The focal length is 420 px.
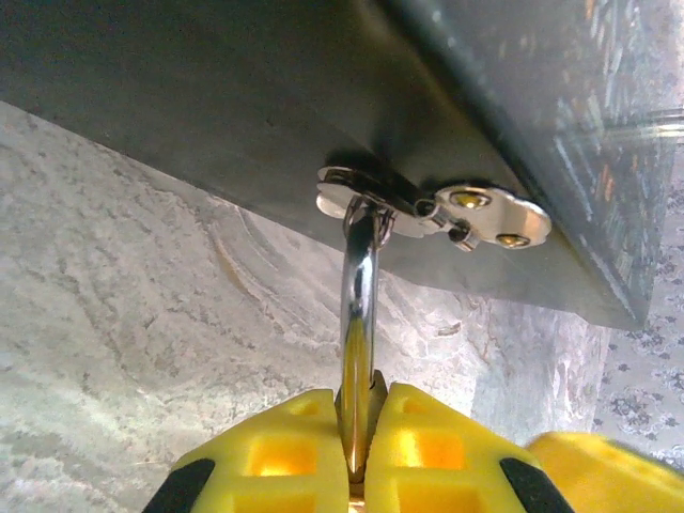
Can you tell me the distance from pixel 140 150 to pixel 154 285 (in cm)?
3.3

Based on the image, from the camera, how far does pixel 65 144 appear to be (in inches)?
3.34

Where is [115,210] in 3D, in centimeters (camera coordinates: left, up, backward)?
(5.2, 1.1, -9.3)

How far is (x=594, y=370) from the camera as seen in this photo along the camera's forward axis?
52.4 cm

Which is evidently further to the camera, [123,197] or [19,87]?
[123,197]

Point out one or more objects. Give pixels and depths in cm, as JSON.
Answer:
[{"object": "hasp", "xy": [433, 210], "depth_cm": 6.5}]

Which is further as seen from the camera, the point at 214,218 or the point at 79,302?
the point at 214,218

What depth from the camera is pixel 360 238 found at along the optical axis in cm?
6.7

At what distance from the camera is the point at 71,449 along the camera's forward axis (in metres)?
0.09

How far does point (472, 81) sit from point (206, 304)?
92 mm

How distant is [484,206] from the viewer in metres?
0.06

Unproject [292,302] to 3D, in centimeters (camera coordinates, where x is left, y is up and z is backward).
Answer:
(1.8, -1.5, -13.6)

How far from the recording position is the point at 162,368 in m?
0.11

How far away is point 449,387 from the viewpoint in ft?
0.74

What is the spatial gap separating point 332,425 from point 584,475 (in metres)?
0.13

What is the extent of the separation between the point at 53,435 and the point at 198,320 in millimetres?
39

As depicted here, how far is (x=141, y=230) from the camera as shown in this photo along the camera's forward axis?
9.8 cm

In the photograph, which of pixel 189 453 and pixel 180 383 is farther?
pixel 180 383
